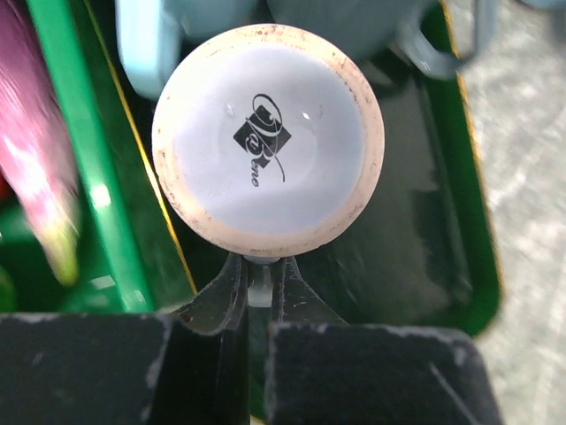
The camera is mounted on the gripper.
Operator: Imagine someone sliding the mug @ (268, 137) over to the handle @ (440, 65). Right or left, in the image?
Robot: right
Operator: width of the mug @ (268, 137) less than 30 mm? Return a boolean.
Robot: False
Operator: does moving the handle @ (440, 65) to the mug @ (268, 137) mean bringing it closer to the camera or farther from the camera?
Robot: closer
Operator: The handle @ (440, 65) remains still. In the picture, must the mug @ (268, 137) travel down or up to get to it?
Robot: up
